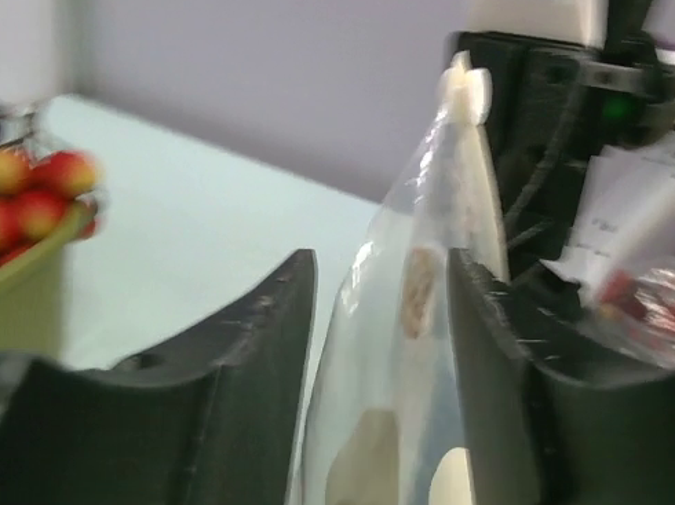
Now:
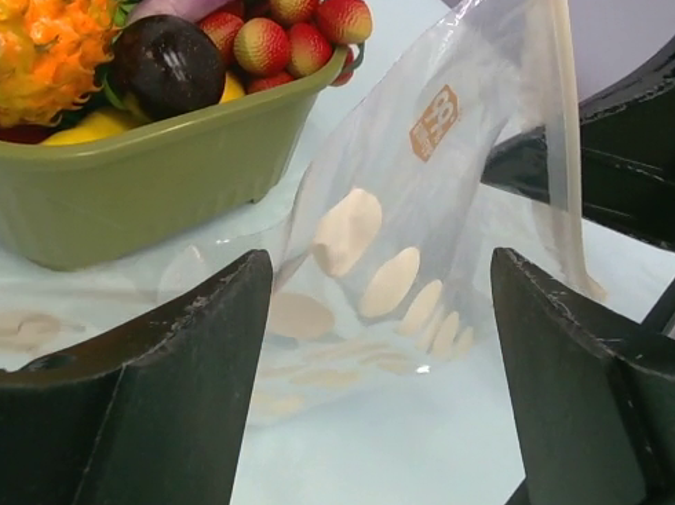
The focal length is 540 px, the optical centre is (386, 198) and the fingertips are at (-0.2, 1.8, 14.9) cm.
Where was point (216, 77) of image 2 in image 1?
out of view
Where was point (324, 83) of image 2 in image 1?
[66, 238]
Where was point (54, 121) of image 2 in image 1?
out of view
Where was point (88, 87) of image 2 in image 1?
out of view
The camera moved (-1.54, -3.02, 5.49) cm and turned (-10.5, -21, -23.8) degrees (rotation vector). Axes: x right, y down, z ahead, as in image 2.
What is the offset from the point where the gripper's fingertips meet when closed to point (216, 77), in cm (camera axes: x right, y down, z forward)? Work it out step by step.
In image 1: out of view, so can't triangulate
Depth ≈ 32.7 cm
Right of the camera = (x − centre x) × depth ÷ focal length = (216 − 386) × 32.7 ÷ 540 = -10.3 cm
Down from the camera = (y − centre y) × depth ÷ focal length = (77 − 198) × 32.7 ÷ 540 = -7.3 cm
Offset = (right, down, depth) − fingertips = (-10.3, -7.3, 32.7) − (-0.2, 1.8, 14.9) = (-10.1, -9.1, 17.8) cm
Would the fingertips close on that exact spot? no
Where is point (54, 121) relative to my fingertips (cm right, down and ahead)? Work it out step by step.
In image 1: out of view, so can't triangulate
Depth ≈ 30.5 cm
Right of the camera ≈ -19.0 cm
Down from the camera ≈ -4.4 cm
Offset = (right, down, depth) − fingertips = (-19.0, -4.4, 30.5) − (-0.2, 1.8, 14.9) = (-18.8, -6.2, 15.6) cm
Would the fingertips close on that exact spot? no
